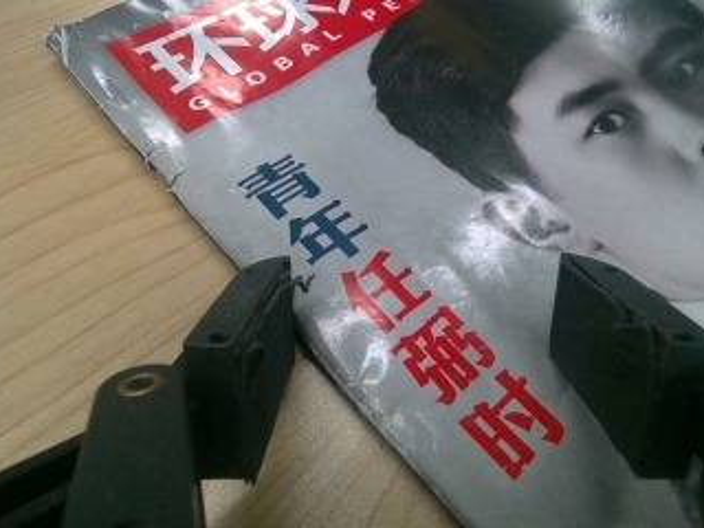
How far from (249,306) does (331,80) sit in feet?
0.31

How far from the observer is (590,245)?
114 mm

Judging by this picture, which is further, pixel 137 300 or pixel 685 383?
pixel 137 300

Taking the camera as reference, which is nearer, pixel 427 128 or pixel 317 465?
pixel 317 465

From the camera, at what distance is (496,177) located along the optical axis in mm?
127

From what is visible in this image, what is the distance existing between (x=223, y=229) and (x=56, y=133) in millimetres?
64

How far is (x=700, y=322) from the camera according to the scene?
0.310 ft

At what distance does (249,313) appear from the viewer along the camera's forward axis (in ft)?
0.24

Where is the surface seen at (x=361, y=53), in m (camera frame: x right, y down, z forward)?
(0.003, -0.067, 0.151)

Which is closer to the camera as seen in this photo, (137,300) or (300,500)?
(300,500)

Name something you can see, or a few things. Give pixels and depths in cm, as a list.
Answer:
- cover (524, 221): 11.9 cm

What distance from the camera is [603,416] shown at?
0.244 ft

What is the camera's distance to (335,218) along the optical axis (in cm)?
12.1

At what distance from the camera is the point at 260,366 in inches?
2.87

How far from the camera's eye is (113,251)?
0.12 m

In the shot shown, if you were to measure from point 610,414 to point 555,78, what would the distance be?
11.2 centimetres

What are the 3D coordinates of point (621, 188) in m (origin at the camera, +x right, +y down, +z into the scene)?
(0.072, -0.020, 0.124)

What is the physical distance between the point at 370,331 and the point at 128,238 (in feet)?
0.22
